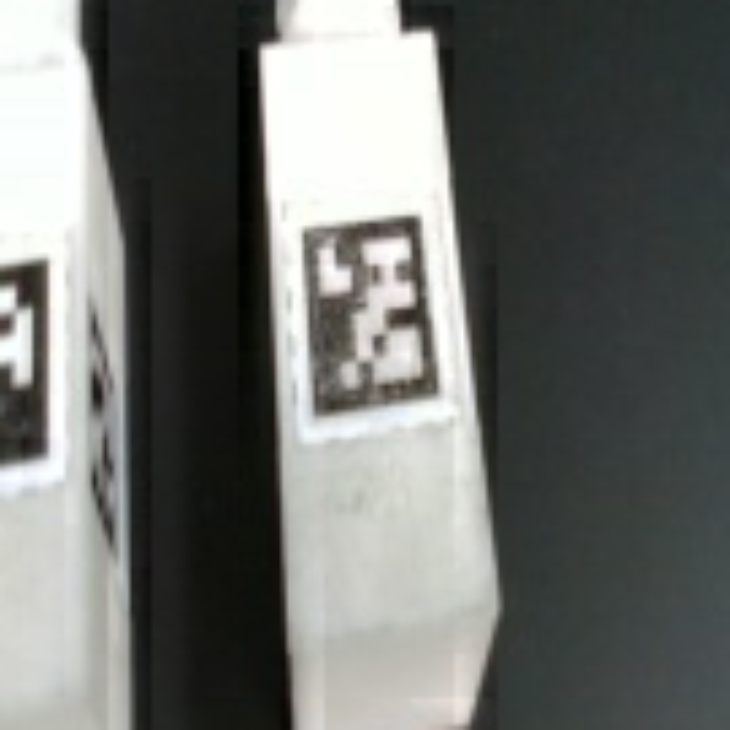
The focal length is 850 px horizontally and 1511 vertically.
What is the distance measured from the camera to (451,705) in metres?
0.136

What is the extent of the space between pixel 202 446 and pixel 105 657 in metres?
0.037

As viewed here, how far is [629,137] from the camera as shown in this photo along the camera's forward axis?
0.185 m

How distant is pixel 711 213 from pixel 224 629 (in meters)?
0.112

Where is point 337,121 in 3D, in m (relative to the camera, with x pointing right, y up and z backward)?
(-0.004, 0.023, -0.143)

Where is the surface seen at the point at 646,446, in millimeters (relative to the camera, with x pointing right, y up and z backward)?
(55, -9, -162)

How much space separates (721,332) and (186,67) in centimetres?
11.6

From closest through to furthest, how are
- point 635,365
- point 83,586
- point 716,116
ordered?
1. point 83,586
2. point 635,365
3. point 716,116

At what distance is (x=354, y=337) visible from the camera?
5.12 inches

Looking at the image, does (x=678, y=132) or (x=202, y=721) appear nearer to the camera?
(x=202, y=721)

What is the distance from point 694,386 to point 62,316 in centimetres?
11.6

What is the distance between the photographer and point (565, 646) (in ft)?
0.491

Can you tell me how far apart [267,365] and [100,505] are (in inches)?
1.67

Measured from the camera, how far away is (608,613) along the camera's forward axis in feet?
0.498

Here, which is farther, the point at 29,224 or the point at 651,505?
the point at 651,505

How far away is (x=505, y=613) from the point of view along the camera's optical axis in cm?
15.1

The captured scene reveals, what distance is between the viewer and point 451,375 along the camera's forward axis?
12.9 centimetres

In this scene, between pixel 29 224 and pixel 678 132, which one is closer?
pixel 29 224

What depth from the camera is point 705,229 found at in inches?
7.04

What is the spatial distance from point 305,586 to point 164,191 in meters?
0.075

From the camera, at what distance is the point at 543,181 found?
0.181m

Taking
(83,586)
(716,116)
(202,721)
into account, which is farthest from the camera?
(716,116)

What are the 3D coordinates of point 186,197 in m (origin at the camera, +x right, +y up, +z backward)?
(-0.036, 0.019, -0.175)
